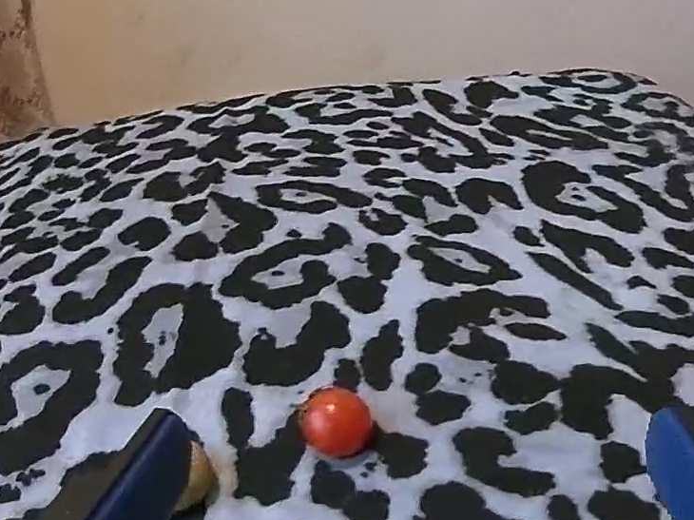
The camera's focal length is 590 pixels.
**Question:** Am I right that the tomato at (337, 418) is wider than 0.014 m?
**Answer:** yes

